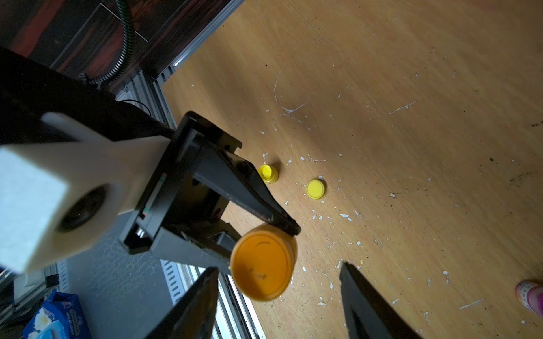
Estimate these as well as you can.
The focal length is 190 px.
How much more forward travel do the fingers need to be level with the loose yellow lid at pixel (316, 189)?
228 millimeters.
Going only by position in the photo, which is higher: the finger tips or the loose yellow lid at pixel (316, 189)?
The loose yellow lid at pixel (316, 189).
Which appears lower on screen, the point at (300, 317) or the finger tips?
The point at (300, 317).
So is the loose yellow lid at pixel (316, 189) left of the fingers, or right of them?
Right.
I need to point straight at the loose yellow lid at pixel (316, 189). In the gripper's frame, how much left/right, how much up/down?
Right 72 millimeters, then down 97 millimeters.
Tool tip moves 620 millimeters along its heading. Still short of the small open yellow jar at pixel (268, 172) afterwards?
No.
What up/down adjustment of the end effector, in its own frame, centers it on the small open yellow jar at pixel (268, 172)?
Down 80 millimeters.
